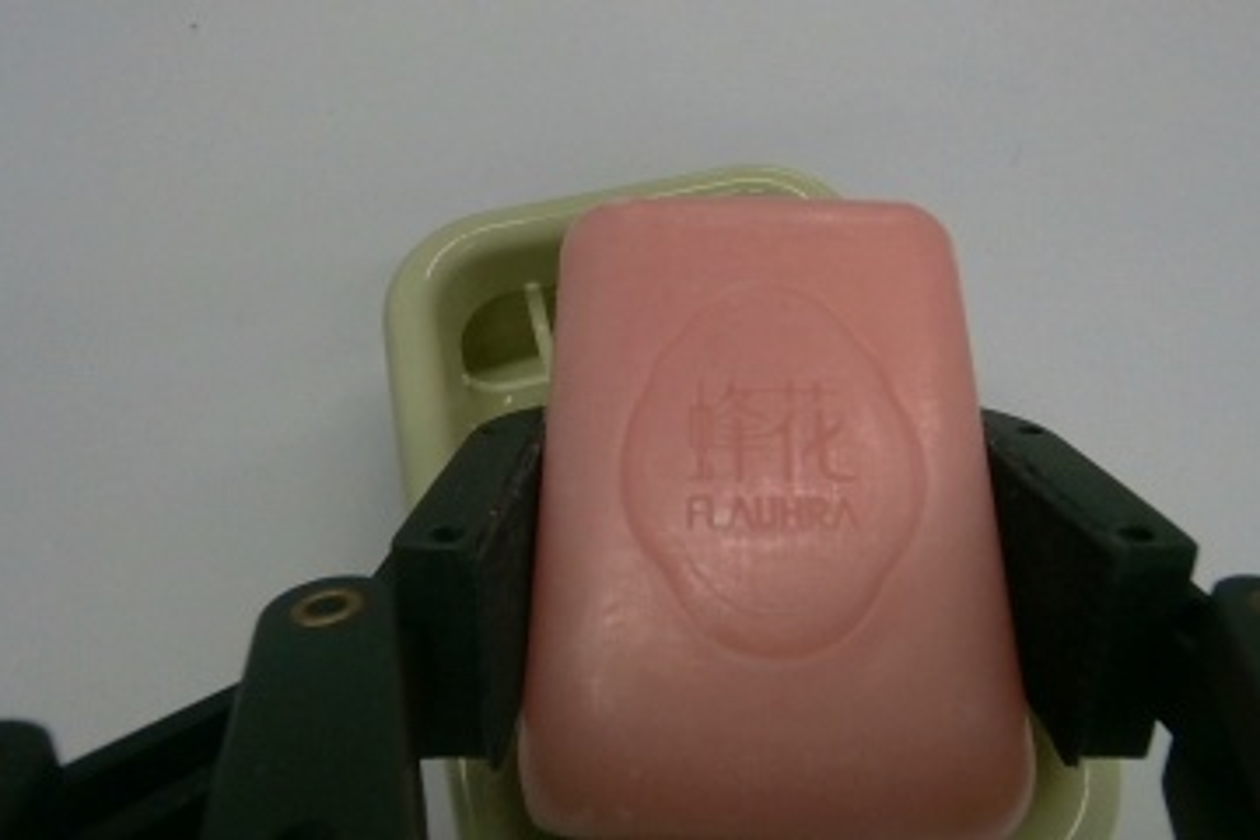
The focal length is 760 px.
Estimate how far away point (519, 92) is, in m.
0.192
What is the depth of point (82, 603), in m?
0.133
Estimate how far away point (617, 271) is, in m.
0.090
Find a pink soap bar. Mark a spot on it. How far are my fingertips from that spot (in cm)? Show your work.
Where the fingertips would meet: pixel (737, 470), depth ≈ 11.4 cm
Pink soap bar: pixel (778, 684), depth ≈ 7.3 cm
Forward = object depth - fingertip depth = 7.3 - 11.4 = -4.1 cm
Right of the fingertips ≈ 0.1 cm
Down from the fingertips ≈ 1.8 cm
Straight-line distance = √(forward² + right² + down²) = √((-4.1)² + 0.1² + 1.8²) = 4.5 cm
